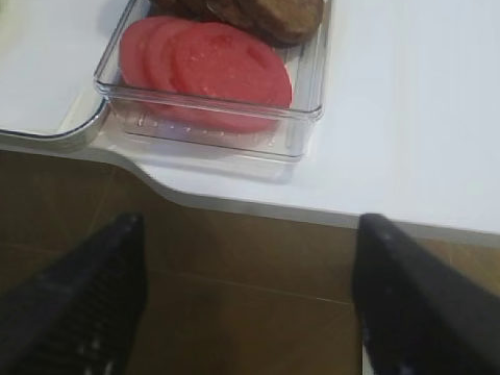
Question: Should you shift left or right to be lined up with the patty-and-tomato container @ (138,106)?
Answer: Looks like left.

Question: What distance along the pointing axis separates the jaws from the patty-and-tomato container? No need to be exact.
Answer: Around 19 cm forward.

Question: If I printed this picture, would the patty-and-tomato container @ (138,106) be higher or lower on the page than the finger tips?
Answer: The patty-and-tomato container @ (138,106) is higher in the picture.

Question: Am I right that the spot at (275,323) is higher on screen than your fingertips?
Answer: No.

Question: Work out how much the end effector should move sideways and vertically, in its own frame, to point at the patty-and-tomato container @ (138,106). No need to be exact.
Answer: It's 7 cm left and 2 cm down.

